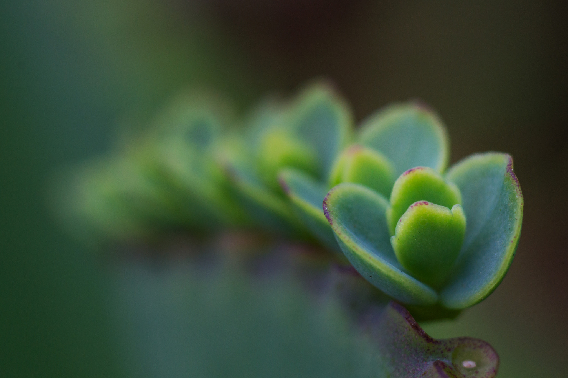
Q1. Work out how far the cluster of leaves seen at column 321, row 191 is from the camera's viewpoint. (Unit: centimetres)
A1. Approximately 4.2 centimetres.

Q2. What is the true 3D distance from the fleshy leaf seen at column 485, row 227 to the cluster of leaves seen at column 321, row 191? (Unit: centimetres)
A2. Approximately 1.0 centimetres.

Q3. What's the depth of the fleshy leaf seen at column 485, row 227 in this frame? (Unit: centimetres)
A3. Approximately 3.5 centimetres.

